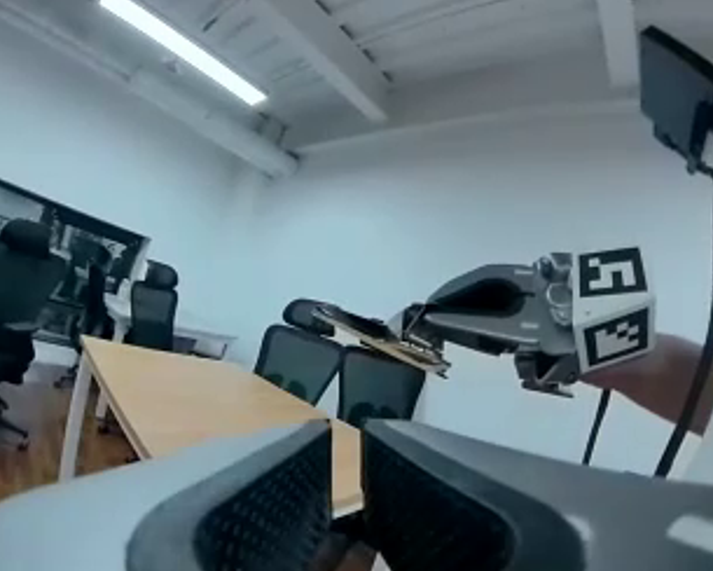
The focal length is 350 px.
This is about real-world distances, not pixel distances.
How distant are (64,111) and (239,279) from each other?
1932 millimetres

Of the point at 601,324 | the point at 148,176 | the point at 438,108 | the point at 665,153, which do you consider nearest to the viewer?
the point at 601,324

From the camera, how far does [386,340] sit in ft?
1.005

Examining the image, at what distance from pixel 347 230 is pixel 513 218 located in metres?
1.064

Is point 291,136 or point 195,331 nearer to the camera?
point 195,331

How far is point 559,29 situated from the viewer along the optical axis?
55.30 inches

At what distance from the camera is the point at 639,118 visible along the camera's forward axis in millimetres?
1330

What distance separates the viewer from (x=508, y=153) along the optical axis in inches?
68.17

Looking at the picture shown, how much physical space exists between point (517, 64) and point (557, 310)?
6.828 ft

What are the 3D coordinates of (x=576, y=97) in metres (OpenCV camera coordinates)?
(1.106, -0.931, 1.454)

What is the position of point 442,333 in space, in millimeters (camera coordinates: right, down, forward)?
(75, 42, 301)

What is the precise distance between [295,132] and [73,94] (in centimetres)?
182.8

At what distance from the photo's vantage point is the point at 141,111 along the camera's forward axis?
8.049 feet

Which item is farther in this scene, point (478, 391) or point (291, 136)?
point (291, 136)

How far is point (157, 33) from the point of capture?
4.608ft

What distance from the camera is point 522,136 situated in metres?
1.698

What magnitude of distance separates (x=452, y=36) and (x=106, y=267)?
261.0 centimetres

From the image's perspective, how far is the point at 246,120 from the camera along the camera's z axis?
2912 millimetres

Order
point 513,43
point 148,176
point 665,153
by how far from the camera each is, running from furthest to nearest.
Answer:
point 148,176 → point 513,43 → point 665,153

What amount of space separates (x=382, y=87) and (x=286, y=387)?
6.169 feet

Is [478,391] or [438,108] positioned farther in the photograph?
[438,108]

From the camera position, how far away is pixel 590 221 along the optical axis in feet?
4.660

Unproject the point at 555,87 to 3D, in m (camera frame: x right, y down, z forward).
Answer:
(1.043, -1.022, 1.535)
